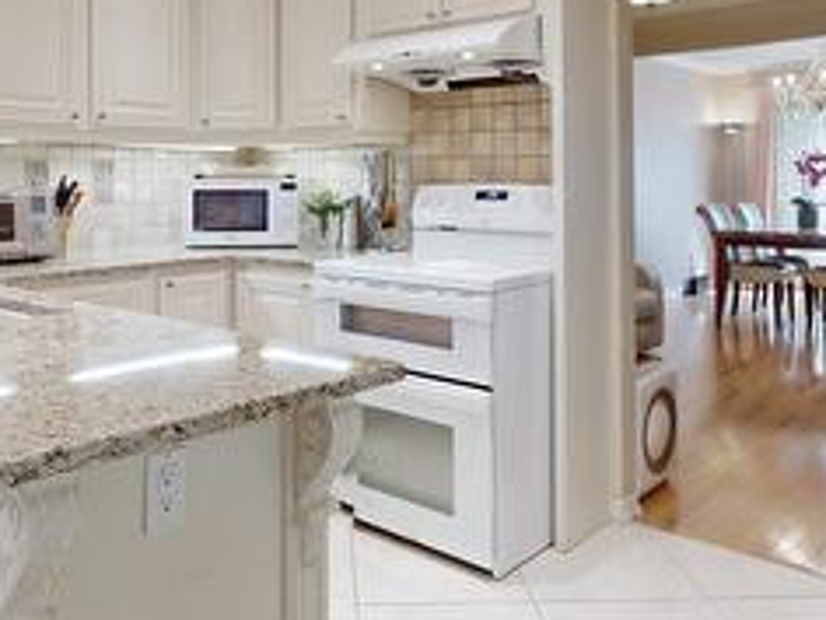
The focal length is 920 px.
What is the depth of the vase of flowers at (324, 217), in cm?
412.9
